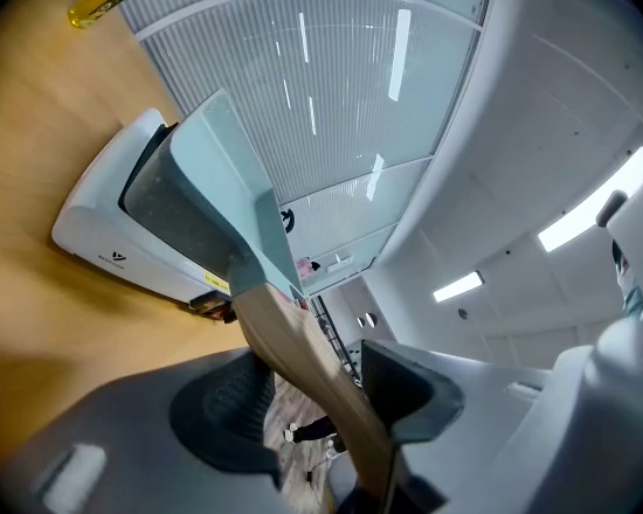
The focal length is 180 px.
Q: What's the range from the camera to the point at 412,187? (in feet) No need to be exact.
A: Roughly 5 feet.
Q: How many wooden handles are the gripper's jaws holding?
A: The jaws are holding one wooden handle.
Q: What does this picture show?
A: A gripper holds a wide, flat grey tool next to a white device on a table, in a bright room with ceiling lights and ribbed glass panels.
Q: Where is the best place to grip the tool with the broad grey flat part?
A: By its wooden handle.
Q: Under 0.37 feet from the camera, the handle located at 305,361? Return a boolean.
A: True
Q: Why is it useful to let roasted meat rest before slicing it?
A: Resting helps the meat keep more of its juices when it is cut.
